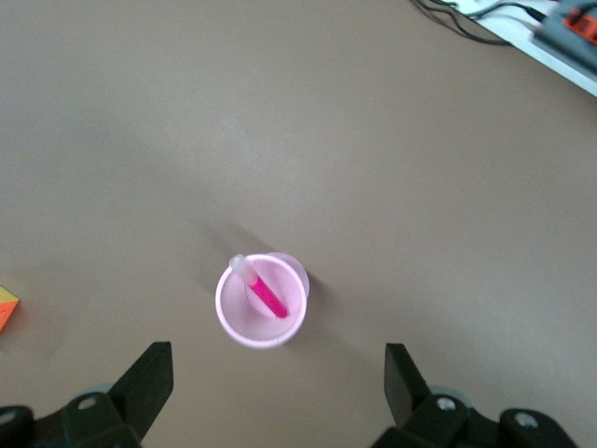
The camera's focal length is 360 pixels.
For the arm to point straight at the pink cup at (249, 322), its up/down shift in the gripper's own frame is 5.9 centimeters down.
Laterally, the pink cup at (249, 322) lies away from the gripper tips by 4.6 centimeters left.
